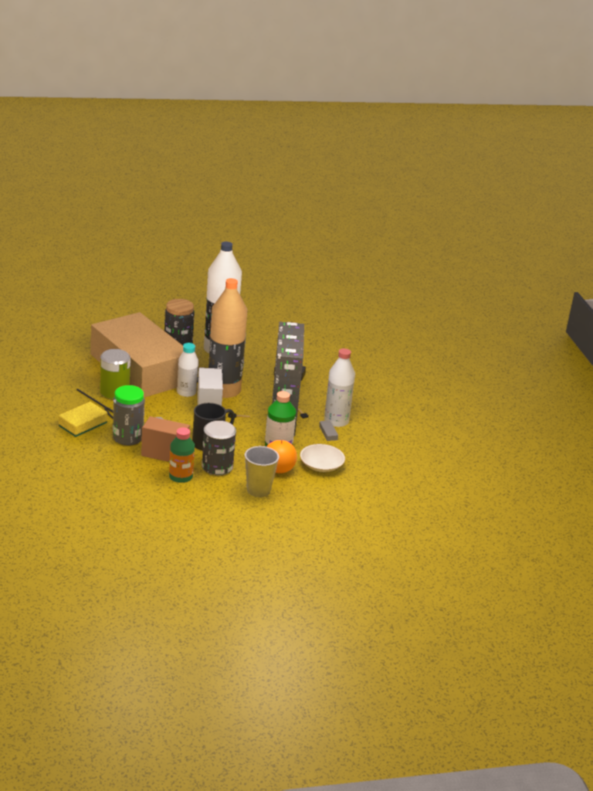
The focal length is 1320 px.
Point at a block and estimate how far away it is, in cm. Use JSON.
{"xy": [159, 437], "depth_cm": 308.7}
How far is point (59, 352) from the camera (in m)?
3.510
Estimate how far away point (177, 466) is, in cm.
302.4
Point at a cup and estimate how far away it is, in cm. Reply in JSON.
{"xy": [260, 470], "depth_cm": 297.5}
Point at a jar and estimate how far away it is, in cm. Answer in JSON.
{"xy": [180, 320], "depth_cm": 347.7}
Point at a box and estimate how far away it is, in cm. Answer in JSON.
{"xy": [142, 349], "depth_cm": 337.8}
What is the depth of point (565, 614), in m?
2.763
